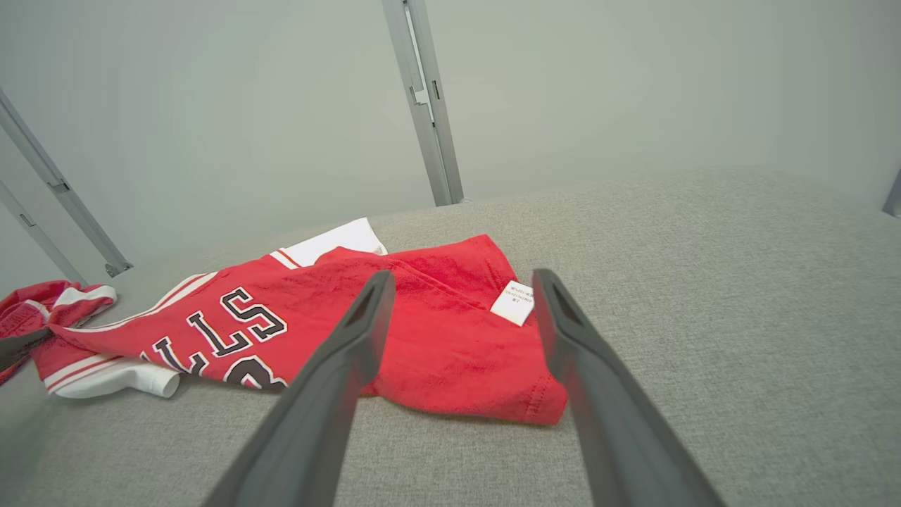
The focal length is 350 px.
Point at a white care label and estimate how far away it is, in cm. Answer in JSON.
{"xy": [514, 303], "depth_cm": 25.3}
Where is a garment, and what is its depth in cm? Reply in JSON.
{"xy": [236, 328], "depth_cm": 28.9}
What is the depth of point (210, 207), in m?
0.890
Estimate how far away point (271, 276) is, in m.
0.307
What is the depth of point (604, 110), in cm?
69.1
